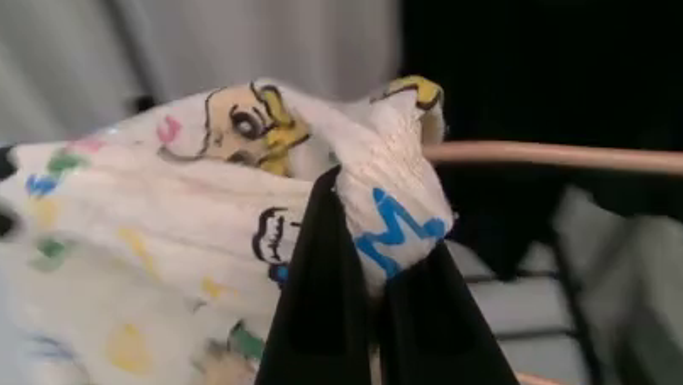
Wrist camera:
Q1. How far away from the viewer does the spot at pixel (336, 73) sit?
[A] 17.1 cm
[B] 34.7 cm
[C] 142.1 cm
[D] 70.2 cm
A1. [C] 142.1 cm

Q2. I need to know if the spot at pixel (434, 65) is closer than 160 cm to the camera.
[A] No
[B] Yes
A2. [B] Yes

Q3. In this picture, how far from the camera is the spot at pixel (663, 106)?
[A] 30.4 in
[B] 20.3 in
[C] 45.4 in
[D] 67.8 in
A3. [B] 20.3 in

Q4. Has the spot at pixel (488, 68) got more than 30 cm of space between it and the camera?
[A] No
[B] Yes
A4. [B] Yes

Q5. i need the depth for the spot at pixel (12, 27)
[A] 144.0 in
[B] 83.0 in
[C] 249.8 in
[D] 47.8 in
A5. [D] 47.8 in

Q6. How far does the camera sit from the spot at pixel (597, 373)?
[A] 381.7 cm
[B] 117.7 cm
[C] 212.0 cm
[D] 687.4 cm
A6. [B] 117.7 cm

